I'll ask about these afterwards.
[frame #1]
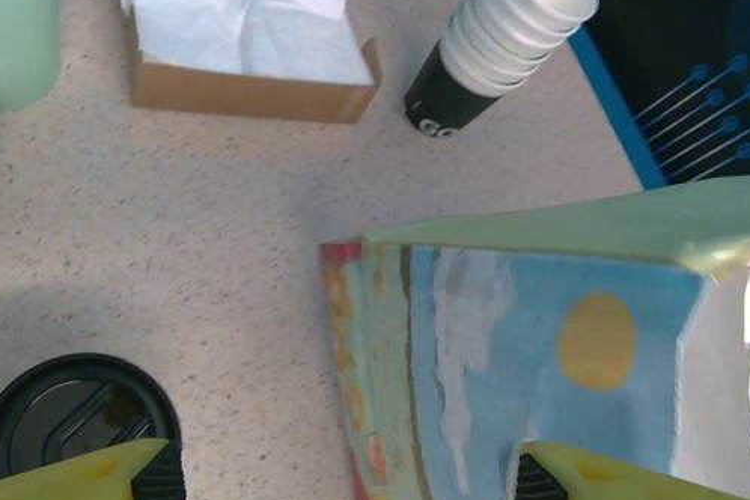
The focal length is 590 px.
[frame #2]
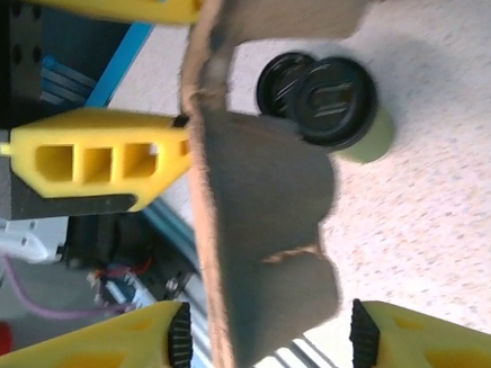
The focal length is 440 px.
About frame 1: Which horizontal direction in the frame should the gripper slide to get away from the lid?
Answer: right
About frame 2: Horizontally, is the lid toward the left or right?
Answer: right
